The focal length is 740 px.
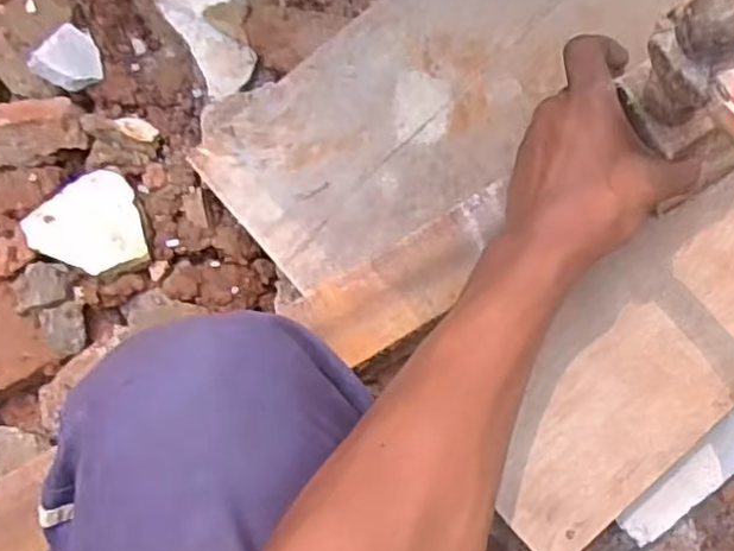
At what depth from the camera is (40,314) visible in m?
0.677

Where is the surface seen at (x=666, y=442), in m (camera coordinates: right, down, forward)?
(0.204, 0.114, 0.469)

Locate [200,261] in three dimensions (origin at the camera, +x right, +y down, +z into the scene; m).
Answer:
(-0.137, -0.008, 0.688)

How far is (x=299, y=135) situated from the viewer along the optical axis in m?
0.583

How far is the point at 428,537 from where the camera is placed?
282 mm

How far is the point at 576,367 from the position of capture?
0.494 m

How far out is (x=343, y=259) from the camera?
550mm

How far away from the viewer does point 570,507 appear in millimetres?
471

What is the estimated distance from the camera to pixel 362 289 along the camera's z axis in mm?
478

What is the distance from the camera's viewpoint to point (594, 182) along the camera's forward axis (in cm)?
39.1

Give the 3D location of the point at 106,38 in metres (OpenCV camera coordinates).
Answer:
(-0.209, -0.194, 0.699)

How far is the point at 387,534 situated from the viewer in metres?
0.274
